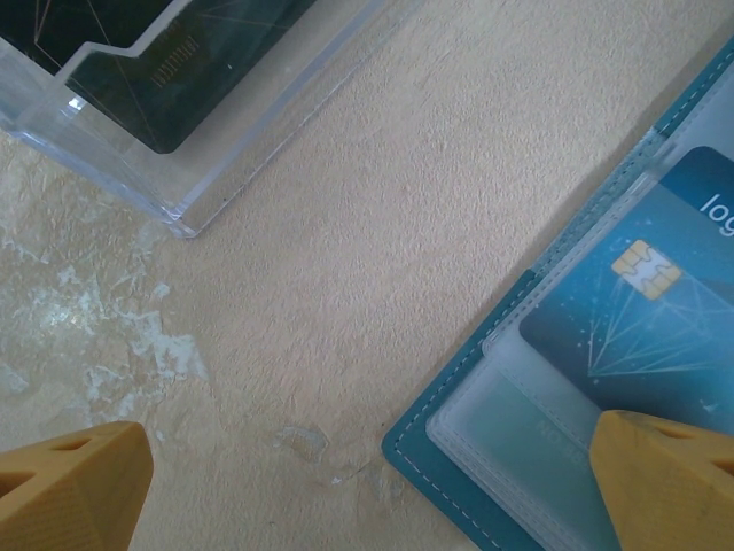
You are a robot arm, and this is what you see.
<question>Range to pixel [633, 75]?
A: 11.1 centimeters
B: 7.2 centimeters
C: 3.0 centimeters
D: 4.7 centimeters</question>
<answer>A</answer>
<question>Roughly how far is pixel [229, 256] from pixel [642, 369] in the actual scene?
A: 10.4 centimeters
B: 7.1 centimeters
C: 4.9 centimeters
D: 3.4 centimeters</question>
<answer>A</answer>
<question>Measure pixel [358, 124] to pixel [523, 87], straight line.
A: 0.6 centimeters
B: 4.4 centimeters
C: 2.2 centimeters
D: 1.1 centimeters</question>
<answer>B</answer>
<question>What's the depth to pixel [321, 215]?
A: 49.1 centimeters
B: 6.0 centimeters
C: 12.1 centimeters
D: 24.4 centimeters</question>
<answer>C</answer>
